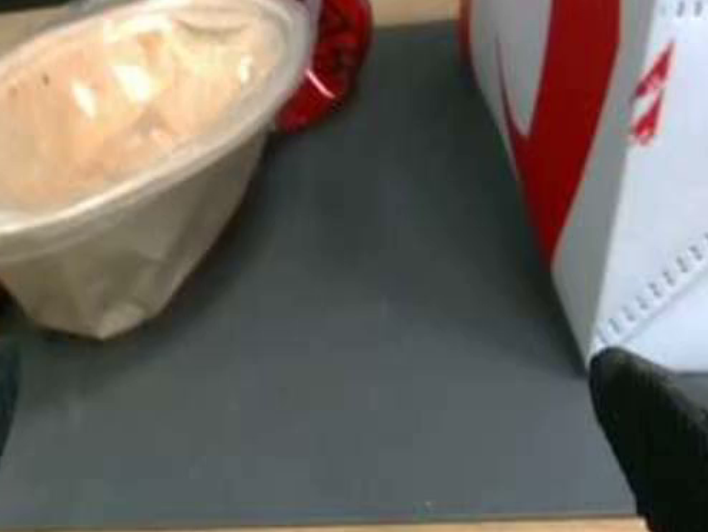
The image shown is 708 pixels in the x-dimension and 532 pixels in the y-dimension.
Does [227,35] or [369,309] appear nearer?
[369,309]

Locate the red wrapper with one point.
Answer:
(320,38)

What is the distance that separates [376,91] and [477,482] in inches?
10.81

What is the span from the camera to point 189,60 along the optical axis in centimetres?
37.2

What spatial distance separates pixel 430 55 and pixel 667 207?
0.960ft

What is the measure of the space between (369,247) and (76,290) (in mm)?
134

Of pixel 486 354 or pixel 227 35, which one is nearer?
pixel 486 354

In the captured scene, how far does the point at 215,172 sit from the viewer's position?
266mm

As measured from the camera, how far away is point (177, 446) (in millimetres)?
237

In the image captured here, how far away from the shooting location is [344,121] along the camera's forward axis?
1.412 feet

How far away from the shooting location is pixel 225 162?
273mm

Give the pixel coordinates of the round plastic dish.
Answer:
(112, 152)

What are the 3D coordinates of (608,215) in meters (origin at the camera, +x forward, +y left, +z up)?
(0.234, -0.078, 0.011)

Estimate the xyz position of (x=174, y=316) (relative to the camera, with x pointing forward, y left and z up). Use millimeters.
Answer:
(292, 78, -16)

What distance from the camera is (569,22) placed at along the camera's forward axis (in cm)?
25.8

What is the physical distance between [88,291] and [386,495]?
126mm

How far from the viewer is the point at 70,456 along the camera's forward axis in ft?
0.77

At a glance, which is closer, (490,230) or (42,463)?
(42,463)

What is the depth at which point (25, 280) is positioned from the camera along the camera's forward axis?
0.25 m
